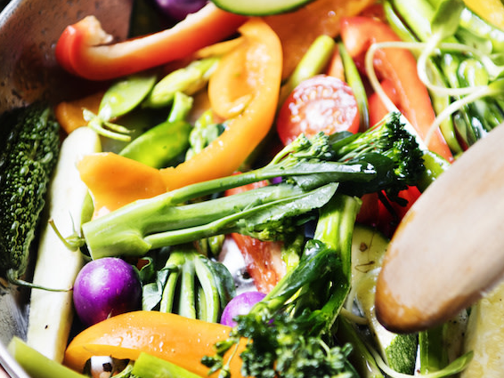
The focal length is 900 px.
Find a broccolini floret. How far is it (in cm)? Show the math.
Location: (272, 196)
Endpoints: (86, 244), (419, 148)
Apparent size = √((419 − 86)² + (244 − 148)²) = 347 px
Actual size ≈ 12.5 cm
Distance from the camera = focal length × actual size ÷ apparent size = 900 × 12.5 ÷ 347 = 32.4 cm
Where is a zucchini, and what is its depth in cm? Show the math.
Location: (57, 252)
Endpoints: (44, 354), (78, 128)
Apparent size = √((78 − 44)² + (354 − 128)²) = 229 px
Actual size ≈ 8.5 cm
Distance from the camera = focal length × actual size ÷ apparent size = 900 × 8.5 ÷ 229 = 33.4 cm
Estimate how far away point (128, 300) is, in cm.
32.6
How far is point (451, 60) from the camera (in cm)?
38.0
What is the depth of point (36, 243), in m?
0.345
